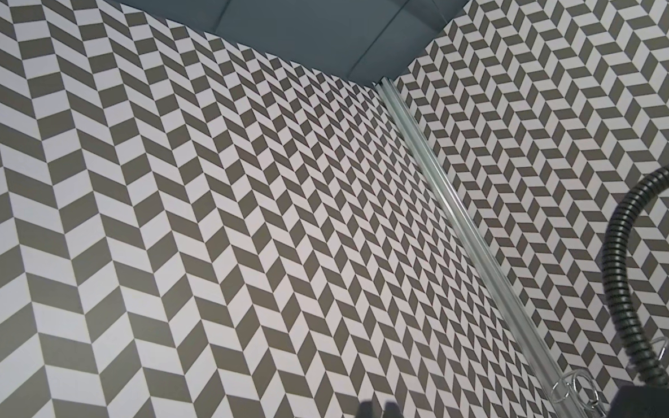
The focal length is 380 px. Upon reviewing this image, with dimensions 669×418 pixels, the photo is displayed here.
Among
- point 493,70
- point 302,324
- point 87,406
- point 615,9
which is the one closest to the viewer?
point 87,406

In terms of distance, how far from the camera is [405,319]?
498 mm

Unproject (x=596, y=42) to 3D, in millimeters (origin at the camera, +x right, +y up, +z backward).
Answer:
(448, 268, -614)

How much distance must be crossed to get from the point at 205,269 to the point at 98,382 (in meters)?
0.11

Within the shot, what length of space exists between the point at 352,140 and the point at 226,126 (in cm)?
24.7

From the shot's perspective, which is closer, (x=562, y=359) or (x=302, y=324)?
(x=302, y=324)

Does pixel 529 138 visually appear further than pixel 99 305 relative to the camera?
Yes

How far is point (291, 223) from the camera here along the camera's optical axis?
45.9 centimetres

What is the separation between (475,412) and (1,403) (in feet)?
1.56

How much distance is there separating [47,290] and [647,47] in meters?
0.81

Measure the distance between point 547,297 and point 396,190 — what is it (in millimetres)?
326

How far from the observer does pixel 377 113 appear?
77.9 centimetres

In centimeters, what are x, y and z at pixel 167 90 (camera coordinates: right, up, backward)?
(-19.2, 12.9, -44.6)

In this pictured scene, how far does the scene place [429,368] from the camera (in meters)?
0.48

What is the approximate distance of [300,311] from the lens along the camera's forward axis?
40.0 cm

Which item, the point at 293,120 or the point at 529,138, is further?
the point at 529,138

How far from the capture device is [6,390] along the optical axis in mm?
238

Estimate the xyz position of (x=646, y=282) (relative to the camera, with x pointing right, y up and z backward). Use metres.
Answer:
(0.504, -0.109, -0.590)

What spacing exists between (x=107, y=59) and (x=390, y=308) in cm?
42.4

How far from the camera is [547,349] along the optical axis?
66.4 cm

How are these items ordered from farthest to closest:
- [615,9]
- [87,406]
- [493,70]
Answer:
[493,70]
[615,9]
[87,406]

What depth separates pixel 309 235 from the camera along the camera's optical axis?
46.7cm

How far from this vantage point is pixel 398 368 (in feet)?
1.47
